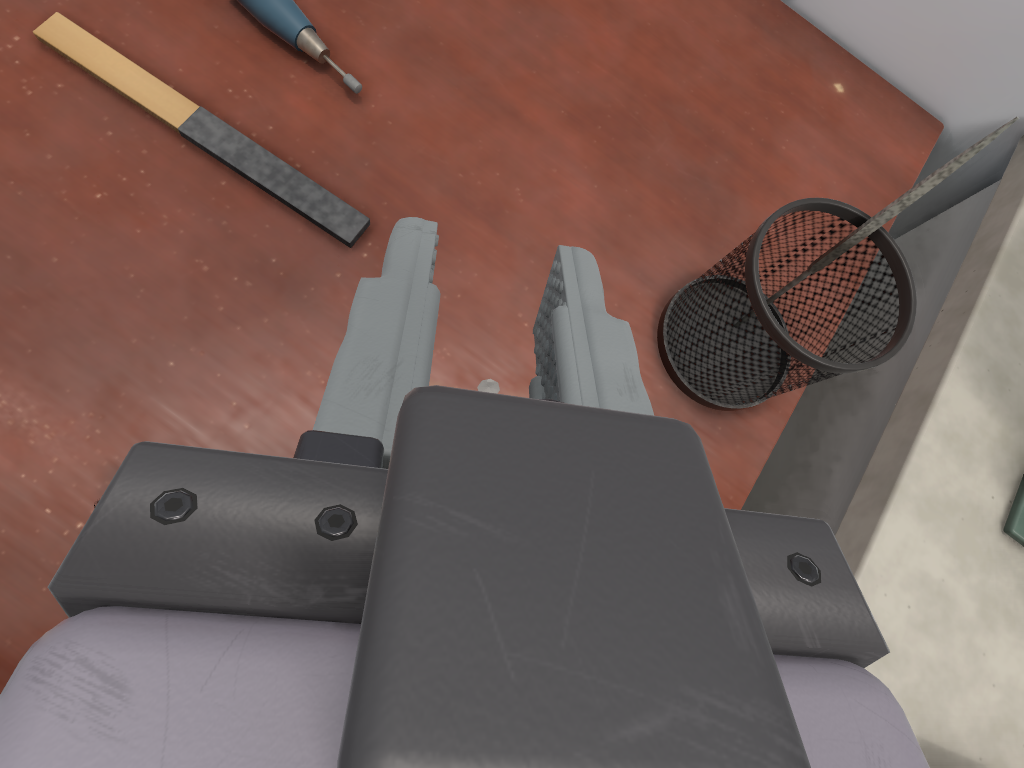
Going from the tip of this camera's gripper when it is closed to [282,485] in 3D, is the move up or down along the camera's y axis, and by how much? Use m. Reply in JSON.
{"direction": "down", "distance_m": 0.041}

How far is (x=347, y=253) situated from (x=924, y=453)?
324 millimetres

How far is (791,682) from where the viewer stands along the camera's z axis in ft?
0.212

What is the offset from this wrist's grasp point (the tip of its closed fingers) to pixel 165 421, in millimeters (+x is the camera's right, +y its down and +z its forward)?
(-163, 47, 125)

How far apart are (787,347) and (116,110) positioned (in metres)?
0.363

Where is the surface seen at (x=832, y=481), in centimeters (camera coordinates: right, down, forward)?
(20.5, 6.2, 36.8)

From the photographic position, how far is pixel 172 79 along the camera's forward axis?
32.1 cm

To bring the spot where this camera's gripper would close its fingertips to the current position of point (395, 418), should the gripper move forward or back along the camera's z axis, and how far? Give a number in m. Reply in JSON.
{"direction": "back", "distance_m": 0.061}

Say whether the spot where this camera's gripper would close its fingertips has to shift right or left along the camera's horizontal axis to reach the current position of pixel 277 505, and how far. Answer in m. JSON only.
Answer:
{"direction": "left", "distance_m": 0.021}

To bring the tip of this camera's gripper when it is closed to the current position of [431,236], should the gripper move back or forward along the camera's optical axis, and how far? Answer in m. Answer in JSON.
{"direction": "back", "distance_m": 0.018}

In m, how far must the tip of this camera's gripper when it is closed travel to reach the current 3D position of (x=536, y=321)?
0.018

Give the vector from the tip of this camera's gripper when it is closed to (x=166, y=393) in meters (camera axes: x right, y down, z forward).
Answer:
(-0.164, 0.033, 0.128)

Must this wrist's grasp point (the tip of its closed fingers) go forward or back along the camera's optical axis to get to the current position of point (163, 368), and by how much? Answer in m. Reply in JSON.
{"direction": "forward", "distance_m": 0.130}

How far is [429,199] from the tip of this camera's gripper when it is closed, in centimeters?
19.9

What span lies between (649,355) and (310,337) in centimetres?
19.0

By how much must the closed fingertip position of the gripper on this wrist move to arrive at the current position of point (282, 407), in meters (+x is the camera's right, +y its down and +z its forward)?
(-0.110, 0.041, 0.137)

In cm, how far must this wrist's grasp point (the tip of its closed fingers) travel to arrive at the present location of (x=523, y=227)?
19.7

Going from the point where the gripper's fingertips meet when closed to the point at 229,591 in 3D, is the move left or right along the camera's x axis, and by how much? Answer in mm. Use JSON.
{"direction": "left", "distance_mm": 23}

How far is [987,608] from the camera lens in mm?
286

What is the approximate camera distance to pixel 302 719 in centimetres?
5.2
